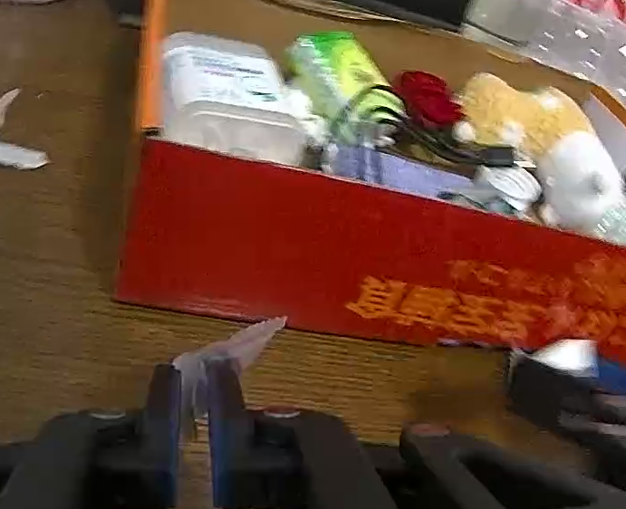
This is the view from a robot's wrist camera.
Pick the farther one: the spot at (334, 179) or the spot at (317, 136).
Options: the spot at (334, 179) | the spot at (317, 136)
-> the spot at (317, 136)
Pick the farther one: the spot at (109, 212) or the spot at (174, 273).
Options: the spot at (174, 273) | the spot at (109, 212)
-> the spot at (109, 212)
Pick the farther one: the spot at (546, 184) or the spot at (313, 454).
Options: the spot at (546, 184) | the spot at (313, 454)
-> the spot at (546, 184)
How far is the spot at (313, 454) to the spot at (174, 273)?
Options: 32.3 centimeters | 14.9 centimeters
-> 14.9 centimeters
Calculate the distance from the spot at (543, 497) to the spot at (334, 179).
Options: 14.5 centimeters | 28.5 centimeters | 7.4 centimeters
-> 14.5 centimeters
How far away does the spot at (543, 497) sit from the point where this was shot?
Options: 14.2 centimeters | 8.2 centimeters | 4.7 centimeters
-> 8.2 centimeters
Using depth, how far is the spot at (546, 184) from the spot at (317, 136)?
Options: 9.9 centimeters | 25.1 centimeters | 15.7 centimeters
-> 15.7 centimeters
